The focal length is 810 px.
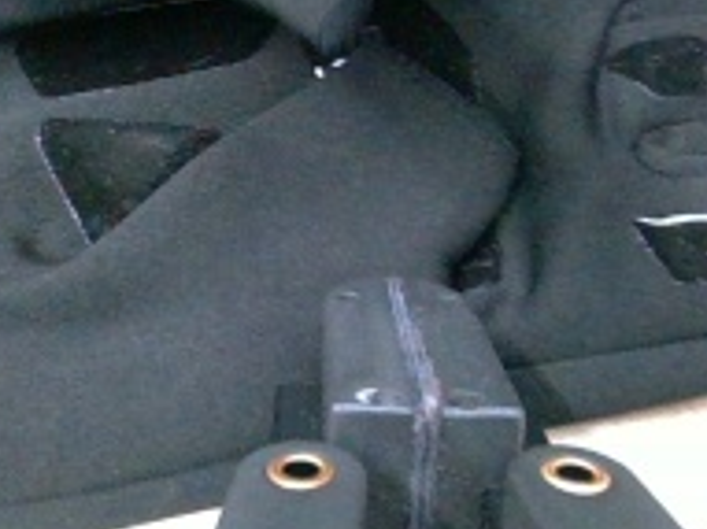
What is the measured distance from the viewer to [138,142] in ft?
0.36

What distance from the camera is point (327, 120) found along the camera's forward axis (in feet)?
0.36

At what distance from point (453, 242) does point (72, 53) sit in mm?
70

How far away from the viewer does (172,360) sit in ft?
0.31

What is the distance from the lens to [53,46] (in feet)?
0.43

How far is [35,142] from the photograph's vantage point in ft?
0.36

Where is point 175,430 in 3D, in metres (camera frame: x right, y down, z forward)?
(-0.021, 0.020, 0.094)

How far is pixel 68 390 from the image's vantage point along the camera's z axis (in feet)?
0.30

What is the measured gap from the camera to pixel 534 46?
0.389ft

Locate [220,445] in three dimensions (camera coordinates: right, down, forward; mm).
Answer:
(-16, 22, 96)

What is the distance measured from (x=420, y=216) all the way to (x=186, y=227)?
2.9cm

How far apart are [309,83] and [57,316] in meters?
0.05

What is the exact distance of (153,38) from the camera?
0.419ft

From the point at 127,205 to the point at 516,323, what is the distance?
0.05m

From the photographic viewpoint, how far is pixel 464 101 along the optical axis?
0.12 metres

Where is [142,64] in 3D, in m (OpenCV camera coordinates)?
(-0.033, -0.031, 0.124)

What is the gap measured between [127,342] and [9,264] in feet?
0.06
